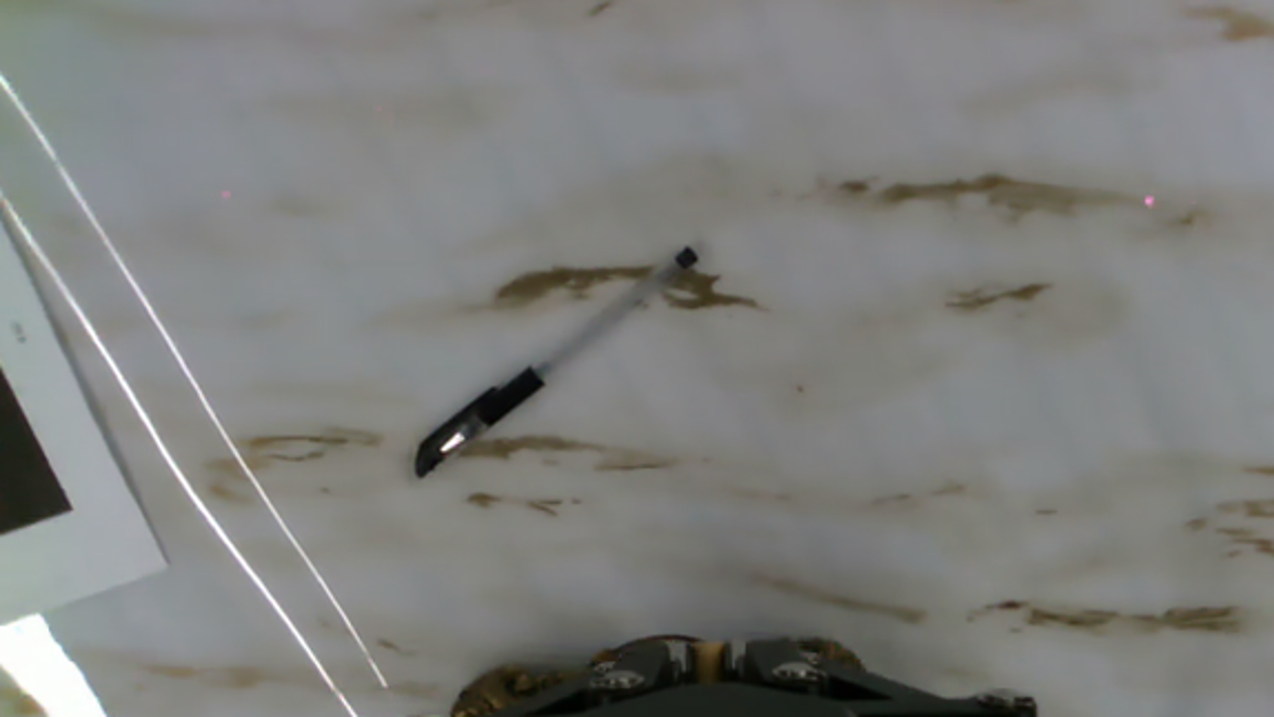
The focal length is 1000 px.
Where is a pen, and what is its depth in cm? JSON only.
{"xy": [496, 405], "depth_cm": 42.5}
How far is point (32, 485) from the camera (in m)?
0.421
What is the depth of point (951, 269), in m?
0.431
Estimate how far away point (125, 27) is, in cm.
38.7
